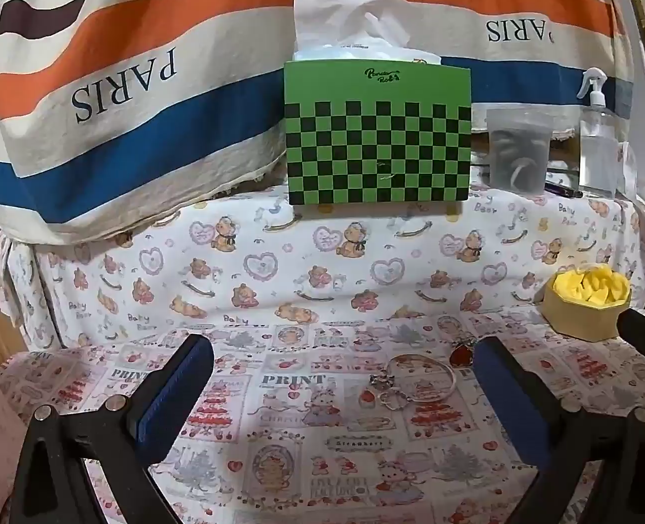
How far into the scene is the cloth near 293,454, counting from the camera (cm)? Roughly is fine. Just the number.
18
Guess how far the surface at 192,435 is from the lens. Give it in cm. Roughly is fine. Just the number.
19
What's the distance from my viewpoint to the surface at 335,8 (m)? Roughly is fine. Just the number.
0.25
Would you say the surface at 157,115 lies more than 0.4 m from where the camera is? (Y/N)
N
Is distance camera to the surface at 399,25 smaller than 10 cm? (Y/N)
N
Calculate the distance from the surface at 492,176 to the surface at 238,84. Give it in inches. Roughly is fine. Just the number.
13
